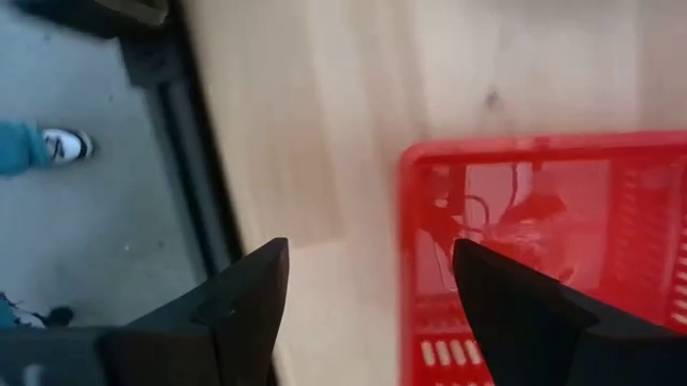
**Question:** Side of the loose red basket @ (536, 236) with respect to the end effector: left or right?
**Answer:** right

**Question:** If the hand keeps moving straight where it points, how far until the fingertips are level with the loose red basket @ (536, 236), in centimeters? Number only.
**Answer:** 5.0

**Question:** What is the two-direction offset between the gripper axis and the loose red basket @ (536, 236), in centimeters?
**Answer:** right: 8.1 / down: 2.1

